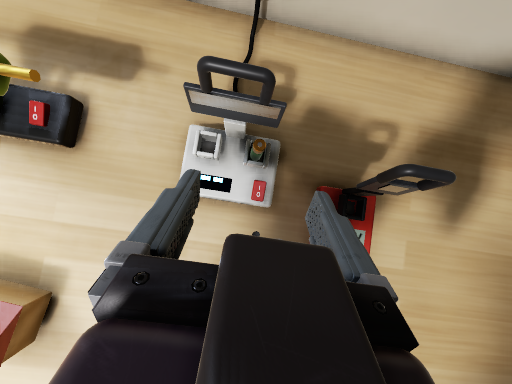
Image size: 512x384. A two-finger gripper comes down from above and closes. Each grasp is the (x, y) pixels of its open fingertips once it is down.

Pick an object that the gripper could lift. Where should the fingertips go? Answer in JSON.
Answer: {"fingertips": [[402, 195], [406, 161]]}

